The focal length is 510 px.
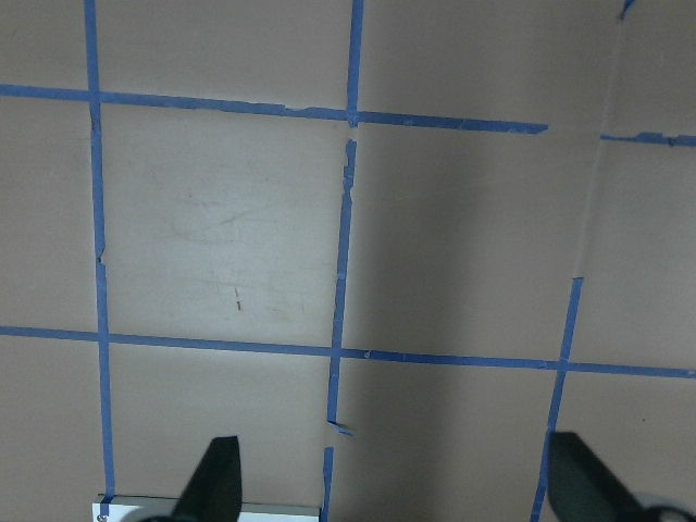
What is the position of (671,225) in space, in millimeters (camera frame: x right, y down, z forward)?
(307, -33, 496)

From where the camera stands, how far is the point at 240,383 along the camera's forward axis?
529 mm

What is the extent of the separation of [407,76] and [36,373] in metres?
0.47

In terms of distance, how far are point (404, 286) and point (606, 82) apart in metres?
0.26

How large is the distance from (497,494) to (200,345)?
366 millimetres

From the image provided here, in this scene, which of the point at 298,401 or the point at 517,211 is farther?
the point at 298,401

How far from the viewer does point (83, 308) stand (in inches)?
19.94

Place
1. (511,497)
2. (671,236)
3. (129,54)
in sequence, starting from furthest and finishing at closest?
(511,497) → (671,236) → (129,54)

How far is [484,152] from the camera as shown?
0.47 m

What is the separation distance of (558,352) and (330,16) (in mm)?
395

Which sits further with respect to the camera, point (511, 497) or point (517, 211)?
point (511, 497)

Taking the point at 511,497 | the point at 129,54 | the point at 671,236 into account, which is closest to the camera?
the point at 129,54

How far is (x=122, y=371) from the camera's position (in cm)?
52.3

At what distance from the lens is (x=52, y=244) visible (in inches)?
19.28

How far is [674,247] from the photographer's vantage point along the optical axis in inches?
19.74

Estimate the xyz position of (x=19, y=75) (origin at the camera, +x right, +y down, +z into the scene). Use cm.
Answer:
(-30.2, -16.5, 45.2)

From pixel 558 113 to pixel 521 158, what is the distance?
0.05m

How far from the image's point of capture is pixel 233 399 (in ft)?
1.75

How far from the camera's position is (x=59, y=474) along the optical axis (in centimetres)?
55.3

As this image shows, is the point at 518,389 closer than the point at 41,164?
No

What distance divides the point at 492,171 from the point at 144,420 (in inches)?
17.23

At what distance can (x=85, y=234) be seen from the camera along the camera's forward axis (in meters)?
0.49

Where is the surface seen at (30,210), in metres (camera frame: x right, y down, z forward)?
(-0.310, -0.047, 0.482)
